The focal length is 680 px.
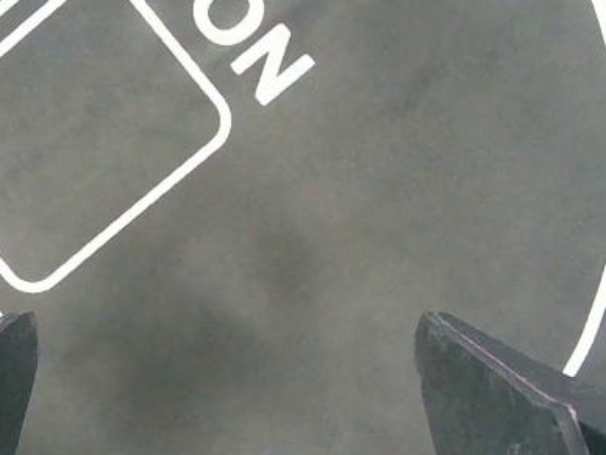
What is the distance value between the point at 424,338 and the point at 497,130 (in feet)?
0.368

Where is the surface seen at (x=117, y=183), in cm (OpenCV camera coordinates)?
(-6.2, -1.5, 22.1)

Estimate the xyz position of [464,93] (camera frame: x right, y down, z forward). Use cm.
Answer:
(5.3, -4.5, 23.4)

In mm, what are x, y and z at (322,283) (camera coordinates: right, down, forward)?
(6, 19, 233)

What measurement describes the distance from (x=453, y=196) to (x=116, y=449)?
0.145 m

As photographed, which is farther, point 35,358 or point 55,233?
point 55,233

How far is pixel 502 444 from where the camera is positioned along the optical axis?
105 mm

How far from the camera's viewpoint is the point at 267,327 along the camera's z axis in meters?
0.232

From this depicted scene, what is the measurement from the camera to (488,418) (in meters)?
0.111

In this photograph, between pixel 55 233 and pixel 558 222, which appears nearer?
pixel 55 233

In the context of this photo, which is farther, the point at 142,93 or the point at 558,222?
the point at 558,222

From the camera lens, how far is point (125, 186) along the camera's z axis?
22.2 centimetres

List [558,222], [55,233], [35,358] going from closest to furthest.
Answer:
[35,358] → [55,233] → [558,222]

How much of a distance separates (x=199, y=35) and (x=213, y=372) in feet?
0.372

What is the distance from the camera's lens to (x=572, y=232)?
242mm

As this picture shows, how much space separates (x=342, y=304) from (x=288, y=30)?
0.093 meters

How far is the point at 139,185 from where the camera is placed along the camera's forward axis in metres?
0.222

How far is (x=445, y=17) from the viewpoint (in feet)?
0.758

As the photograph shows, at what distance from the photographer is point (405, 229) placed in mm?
235

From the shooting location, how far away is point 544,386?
0.331 ft

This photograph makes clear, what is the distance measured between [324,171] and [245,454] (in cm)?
10.1

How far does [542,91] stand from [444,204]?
0.050 meters

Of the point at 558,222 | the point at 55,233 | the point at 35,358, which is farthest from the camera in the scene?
the point at 558,222
